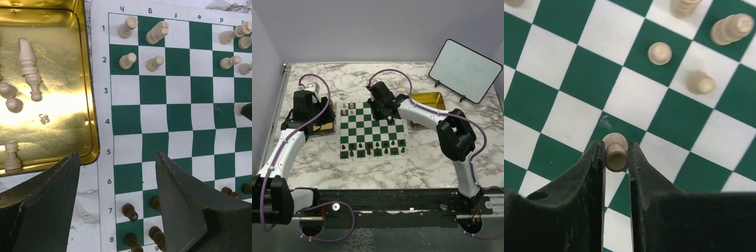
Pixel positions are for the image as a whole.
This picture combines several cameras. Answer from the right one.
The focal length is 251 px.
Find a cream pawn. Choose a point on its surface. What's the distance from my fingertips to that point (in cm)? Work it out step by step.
Where the fingertips would meet: pixel (617, 147), depth ≈ 14.9 cm
Cream pawn: pixel (615, 143), depth ≈ 14.2 cm
Ahead = object depth - fingertip depth = 14.2 - 14.9 = -0.7 cm
Right of the fingertips ≈ 0.0 cm
Down from the fingertips ≈ -0.3 cm
Straight-line distance = √(ahead² + right² + down²) = √((-0.7)² + 0.0² + (-0.3)²) = 0.8 cm
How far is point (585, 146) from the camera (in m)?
0.198
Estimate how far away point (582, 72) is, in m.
0.187
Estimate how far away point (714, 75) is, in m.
0.180
